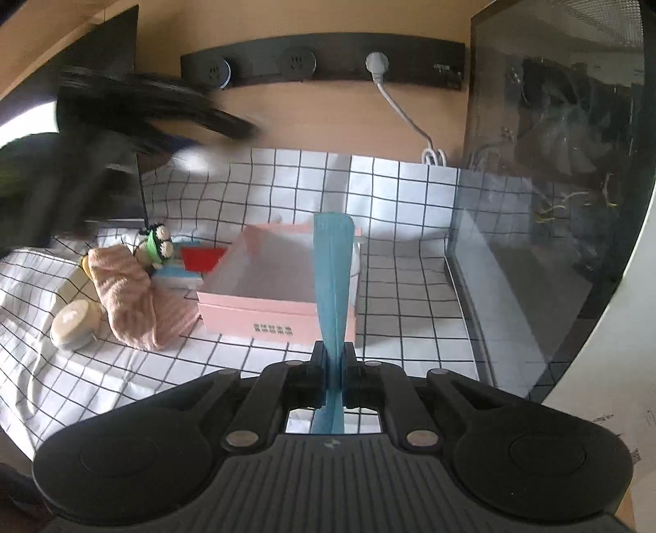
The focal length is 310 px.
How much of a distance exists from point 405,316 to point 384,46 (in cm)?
39.4

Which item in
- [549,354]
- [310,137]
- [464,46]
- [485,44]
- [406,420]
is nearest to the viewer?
[406,420]

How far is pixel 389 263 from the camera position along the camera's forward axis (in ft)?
1.680

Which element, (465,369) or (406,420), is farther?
(465,369)

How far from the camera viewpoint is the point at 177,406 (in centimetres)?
6.6

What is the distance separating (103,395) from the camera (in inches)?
11.68

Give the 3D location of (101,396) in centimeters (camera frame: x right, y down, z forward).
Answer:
(-29.9, 15.2, 29.5)

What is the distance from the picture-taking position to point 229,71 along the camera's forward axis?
1.297ft

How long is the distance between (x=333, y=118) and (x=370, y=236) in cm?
20.8

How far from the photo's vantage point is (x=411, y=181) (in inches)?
17.40

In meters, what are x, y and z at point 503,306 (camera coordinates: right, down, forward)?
(0.162, 0.025, 0.256)

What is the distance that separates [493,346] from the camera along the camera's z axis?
26.7 centimetres

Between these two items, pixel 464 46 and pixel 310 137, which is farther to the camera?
pixel 310 137

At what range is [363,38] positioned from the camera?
13.54 inches

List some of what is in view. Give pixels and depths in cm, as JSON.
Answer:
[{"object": "round cream case", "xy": [74, 323], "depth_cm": 35.1}, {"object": "ribbed pink sock", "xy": [126, 299], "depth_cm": 38.7}, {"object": "open pink cardboard box", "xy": [262, 311], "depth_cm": 35.0}]

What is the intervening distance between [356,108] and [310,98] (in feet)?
0.241

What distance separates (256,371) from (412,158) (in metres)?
0.372

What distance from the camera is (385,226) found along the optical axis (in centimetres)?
49.9
